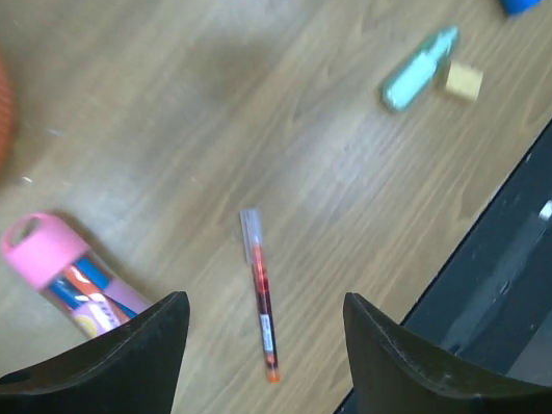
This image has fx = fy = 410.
Going 20 centimeters along the direction the fingers point: short of the eraser seen at [463, 78] still?
Yes.
How far left/right must the TCP travel to sit in line with the eraser seen at [463, 78]? A rough figure will do.
Right by 16 centimeters.
